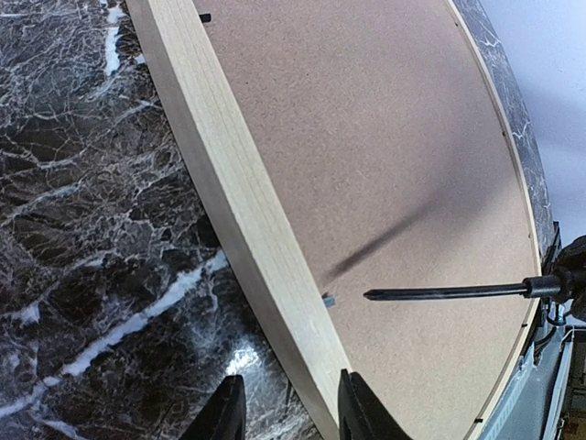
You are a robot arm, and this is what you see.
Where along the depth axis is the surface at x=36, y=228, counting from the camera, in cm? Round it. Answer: 9
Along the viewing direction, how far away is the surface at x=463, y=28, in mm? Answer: 261
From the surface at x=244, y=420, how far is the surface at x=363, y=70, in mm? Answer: 170
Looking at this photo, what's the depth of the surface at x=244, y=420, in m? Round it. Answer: 0.09
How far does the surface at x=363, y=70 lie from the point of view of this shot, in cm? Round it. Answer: 15
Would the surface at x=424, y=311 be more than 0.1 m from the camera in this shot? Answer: Yes
